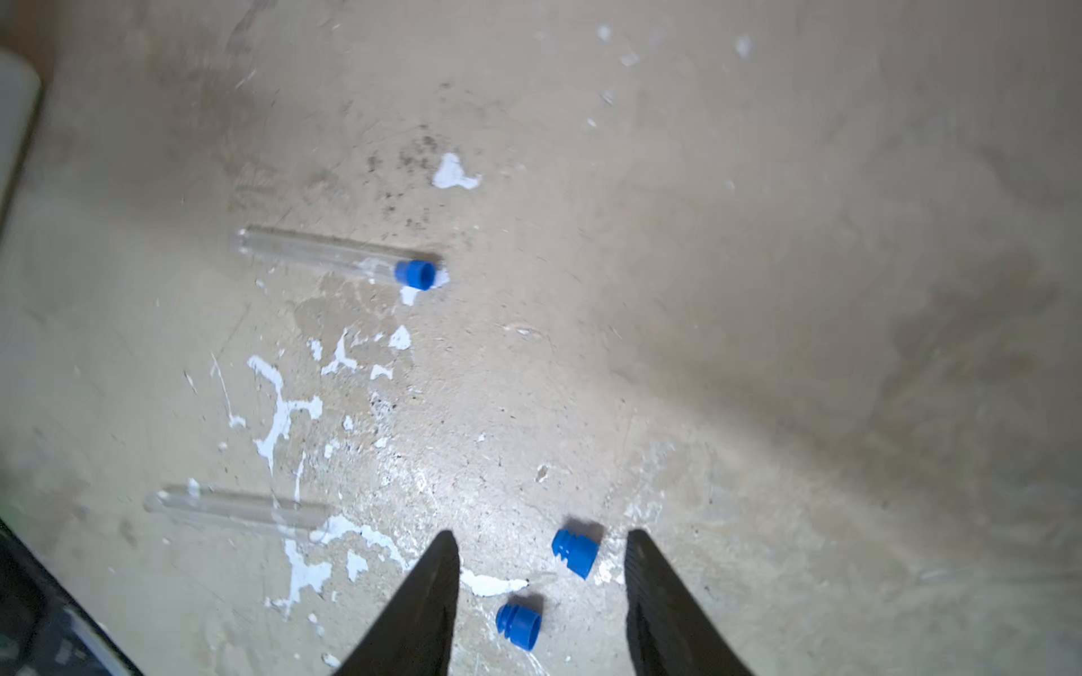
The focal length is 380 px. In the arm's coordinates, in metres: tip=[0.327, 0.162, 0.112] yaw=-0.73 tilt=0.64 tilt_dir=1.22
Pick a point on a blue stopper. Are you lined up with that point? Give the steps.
Blue stopper: at (572, 547)
Where the gripper would land if lowered vertically: (594, 472)
Offset right in the image ≈ -0.009 m
Offset up in the image ≈ -0.030 m
Image right, in the arm's axes = (cos(yaw), sin(yaw)) = (cos(-0.73), sin(-0.73)) = (0.745, -0.667)
Image up, in the arm's axes = (-sin(yaw), cos(yaw)) = (0.667, 0.745)
Move = offset right × image right + offset up × image up = -0.009 × (0.745, -0.667) + (-0.030) × (0.667, 0.745) = (-0.027, -0.016) m
New position = tip + move = (0.327, 0.162) + (-0.027, -0.016) = (0.300, 0.146) m
Distance to move = √((-0.027)² + (-0.016)²) = 0.031 m
Lined up (within 0.02 m)? 0.031 ≥ 0.02, so no
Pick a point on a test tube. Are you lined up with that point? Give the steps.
Test tube: at (369, 261)
Where the gripper would land if lowered vertically: (594, 472)
Offset right in the image ≈ -0.131 m
Offset up in the image ≈ 0.109 m
Image right, in the arm's axes = (cos(yaw), sin(yaw)) = (cos(-0.73), sin(-0.73)) = (0.745, -0.667)
Image up, in the arm's axes = (-sin(yaw), cos(yaw)) = (0.667, 0.745)
Move = offset right × image right + offset up × image up = -0.131 × (0.745, -0.667) + 0.109 × (0.667, 0.745) = (-0.025, 0.169) m
New position = tip + move = (0.327, 0.162) + (-0.025, 0.169) = (0.302, 0.331) m
Distance to move = √((-0.025)² + 0.169²) = 0.171 m
Lined up (within 0.02 m)? 0.171 ≥ 0.02, so no
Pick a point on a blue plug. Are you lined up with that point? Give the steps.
Blue plug: at (516, 621)
Where the gripper would land if lowered vertically: (594, 472)
Offset right in the image ≈ -0.037 m
Offset up in the image ≈ -0.065 m
Image right, in the arm's axes = (cos(yaw), sin(yaw)) = (cos(-0.73), sin(-0.73)) = (0.745, -0.667)
Image up, in the arm's axes = (-sin(yaw), cos(yaw)) = (0.667, 0.745)
Move = offset right × image right + offset up × image up = -0.037 × (0.745, -0.667) + (-0.065) × (0.667, 0.745) = (-0.071, -0.024) m
New position = tip + move = (0.327, 0.162) + (-0.071, -0.024) = (0.256, 0.138) m
Distance to move = √((-0.071)² + (-0.024)²) = 0.075 m
Lined up (within 0.02 m)? 0.075 ≥ 0.02, so no
